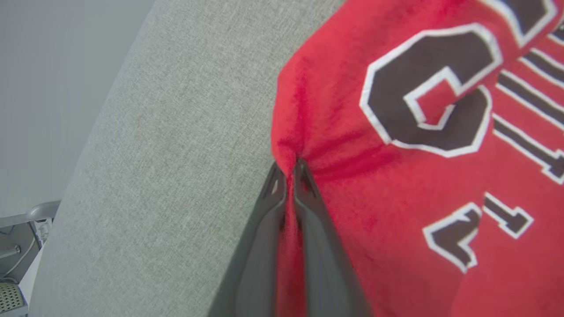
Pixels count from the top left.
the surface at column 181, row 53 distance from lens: 158 mm.
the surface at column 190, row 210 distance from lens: 146 mm.
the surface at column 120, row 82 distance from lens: 191 mm.
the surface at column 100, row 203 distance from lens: 178 mm.
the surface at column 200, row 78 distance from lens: 149 mm.
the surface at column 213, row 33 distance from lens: 149 mm.
